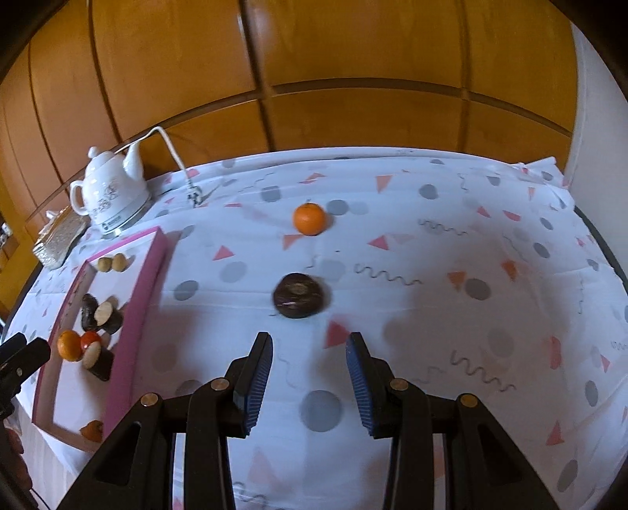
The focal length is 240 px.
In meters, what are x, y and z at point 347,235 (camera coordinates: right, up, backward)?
(0.045, 0.044, -0.280)

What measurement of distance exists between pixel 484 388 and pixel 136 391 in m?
0.297

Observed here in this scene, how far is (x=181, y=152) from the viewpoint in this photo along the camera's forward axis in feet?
1.413

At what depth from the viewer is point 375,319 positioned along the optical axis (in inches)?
7.83

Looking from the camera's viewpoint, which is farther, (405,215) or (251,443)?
(405,215)

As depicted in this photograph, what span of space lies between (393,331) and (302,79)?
420mm

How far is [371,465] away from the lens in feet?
0.381

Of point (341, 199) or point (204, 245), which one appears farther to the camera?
point (341, 199)

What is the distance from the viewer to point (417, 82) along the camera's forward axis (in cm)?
30.0

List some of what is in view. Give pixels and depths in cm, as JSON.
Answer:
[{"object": "dark round fruit", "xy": [300, 301], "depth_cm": 19.5}]

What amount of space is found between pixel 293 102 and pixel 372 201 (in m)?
0.243

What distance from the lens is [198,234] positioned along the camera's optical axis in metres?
0.309

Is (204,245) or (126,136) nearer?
(204,245)

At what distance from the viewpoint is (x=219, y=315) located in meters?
0.216

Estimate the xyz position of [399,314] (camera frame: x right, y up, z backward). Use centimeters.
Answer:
(7.9, -3.6, -19.9)

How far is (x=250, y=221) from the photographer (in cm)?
31.5

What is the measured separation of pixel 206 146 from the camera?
0.425m

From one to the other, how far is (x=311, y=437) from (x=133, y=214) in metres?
0.505
